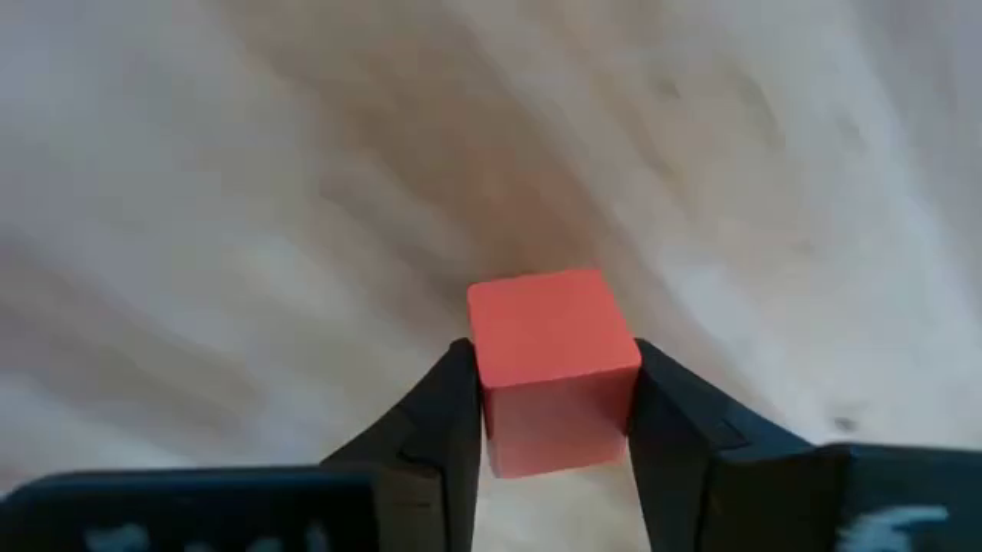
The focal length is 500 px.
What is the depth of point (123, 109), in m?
0.104
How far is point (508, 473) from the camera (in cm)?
10.1
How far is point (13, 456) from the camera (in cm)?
17.3
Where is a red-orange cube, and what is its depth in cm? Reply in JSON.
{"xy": [554, 342], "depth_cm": 9.3}
